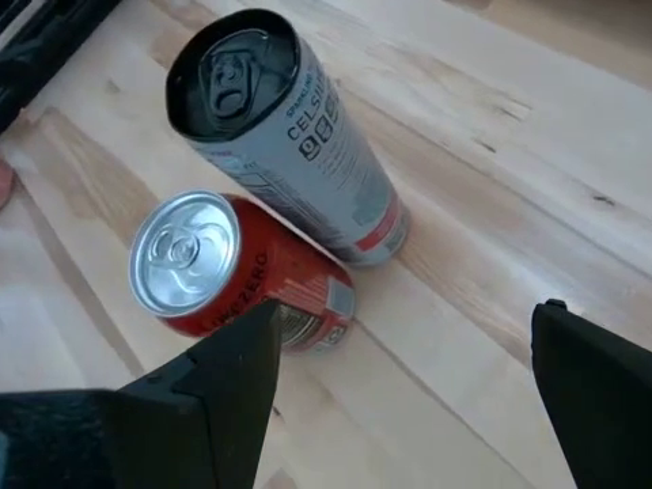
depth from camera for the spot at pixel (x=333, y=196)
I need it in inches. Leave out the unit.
7.7
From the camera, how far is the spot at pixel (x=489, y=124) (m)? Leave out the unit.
0.277
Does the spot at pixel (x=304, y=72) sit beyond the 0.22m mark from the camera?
no
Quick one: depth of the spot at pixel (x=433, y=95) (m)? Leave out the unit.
0.303
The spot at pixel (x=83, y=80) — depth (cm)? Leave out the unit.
49.2
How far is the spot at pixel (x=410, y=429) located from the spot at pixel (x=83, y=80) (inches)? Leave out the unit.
19.0
